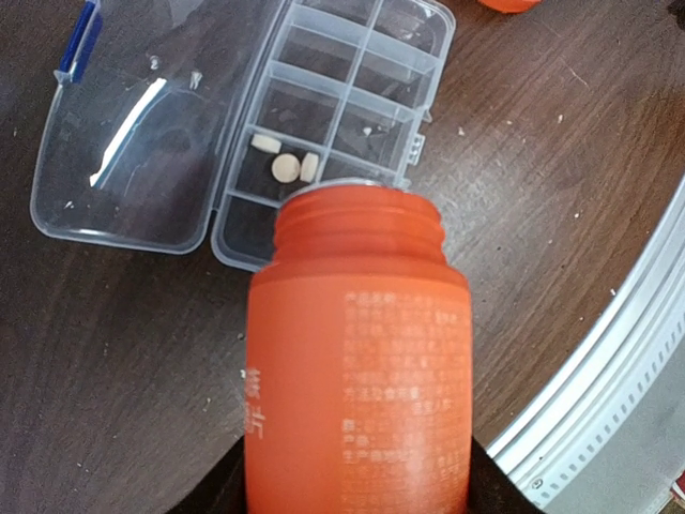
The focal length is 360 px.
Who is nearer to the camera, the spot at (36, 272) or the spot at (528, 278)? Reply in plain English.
Should be the spot at (36, 272).
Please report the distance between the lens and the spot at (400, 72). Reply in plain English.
It's about 132 millimeters away.
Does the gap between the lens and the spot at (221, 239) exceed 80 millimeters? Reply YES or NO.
YES
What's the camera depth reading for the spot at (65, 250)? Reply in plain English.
About 128 millimeters.
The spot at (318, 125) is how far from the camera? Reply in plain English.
133 millimeters or so.
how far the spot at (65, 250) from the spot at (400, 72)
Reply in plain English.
My estimate is 166 millimeters.
